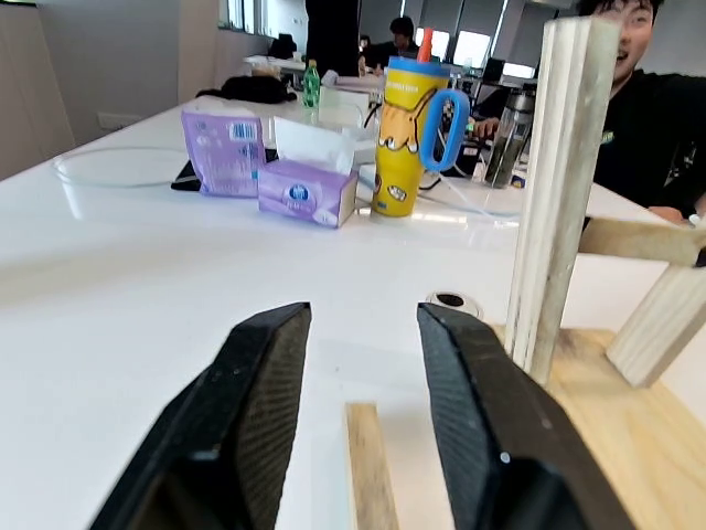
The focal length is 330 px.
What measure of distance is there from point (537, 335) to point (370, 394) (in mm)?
118

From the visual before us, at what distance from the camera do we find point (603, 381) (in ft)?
0.814

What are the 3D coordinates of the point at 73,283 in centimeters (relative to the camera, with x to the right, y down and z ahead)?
(-25.0, -0.6, 29.2)

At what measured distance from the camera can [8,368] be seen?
0.214m

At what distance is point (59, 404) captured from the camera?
201mm

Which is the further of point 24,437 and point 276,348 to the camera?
point 24,437

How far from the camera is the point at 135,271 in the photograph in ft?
1.042

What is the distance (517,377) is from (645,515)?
19.3 centimetres

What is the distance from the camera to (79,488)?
16.6 centimetres

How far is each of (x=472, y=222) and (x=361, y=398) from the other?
15.78 inches

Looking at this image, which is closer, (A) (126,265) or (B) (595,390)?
(B) (595,390)

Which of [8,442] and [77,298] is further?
[77,298]

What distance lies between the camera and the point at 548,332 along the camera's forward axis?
0.213 m

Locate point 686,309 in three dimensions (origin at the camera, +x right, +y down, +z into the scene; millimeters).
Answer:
(222, 13, 225)

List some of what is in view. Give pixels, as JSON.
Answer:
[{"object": "round grommet", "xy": [447, 299]}]

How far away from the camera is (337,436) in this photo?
203mm

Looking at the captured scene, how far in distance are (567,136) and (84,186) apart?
0.562 m

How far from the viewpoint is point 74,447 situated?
0.182 m
